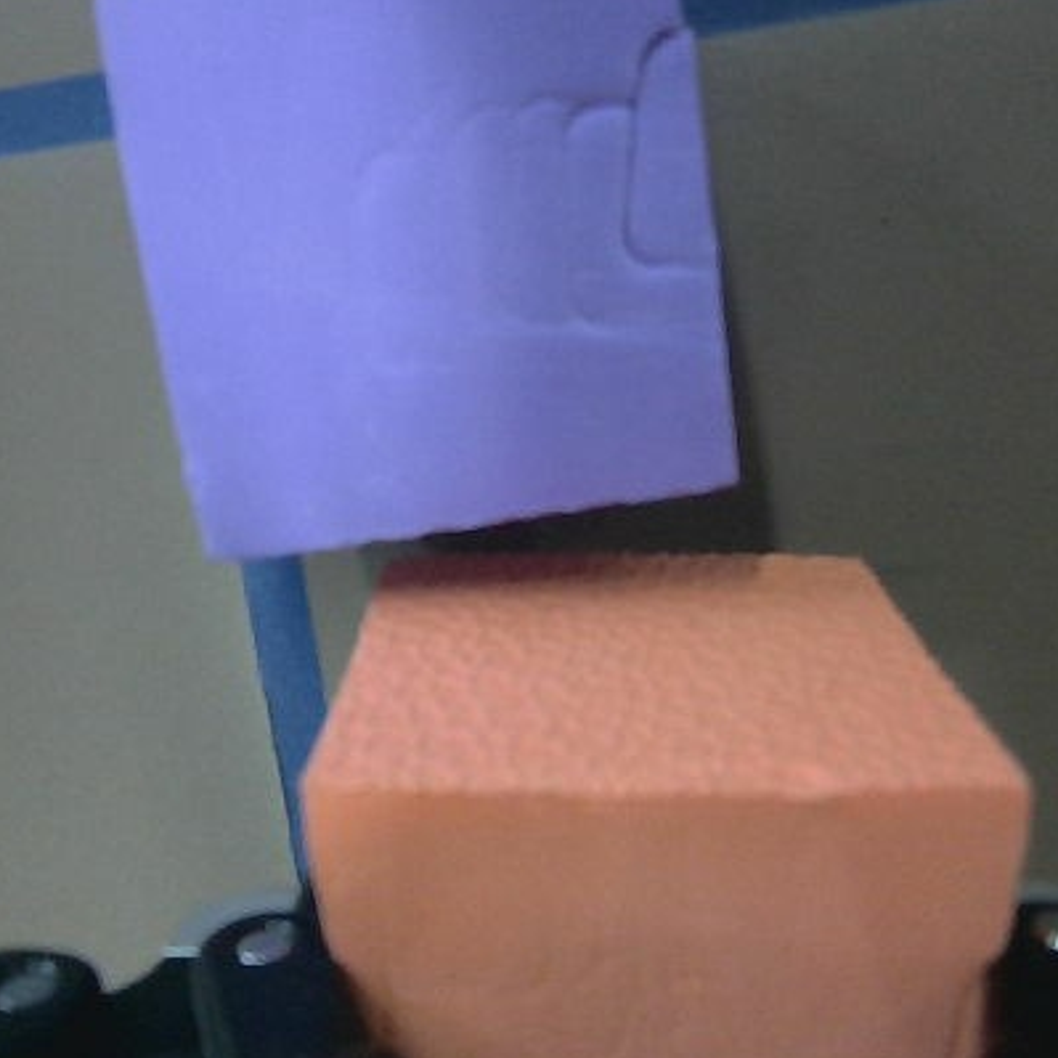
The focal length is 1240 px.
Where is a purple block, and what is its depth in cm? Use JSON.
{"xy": [409, 139], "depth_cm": 12.5}
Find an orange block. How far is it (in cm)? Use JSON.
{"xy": [669, 828], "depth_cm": 9.7}
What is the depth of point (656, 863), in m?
0.10
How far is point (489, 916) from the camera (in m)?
0.10
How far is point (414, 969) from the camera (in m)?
0.10
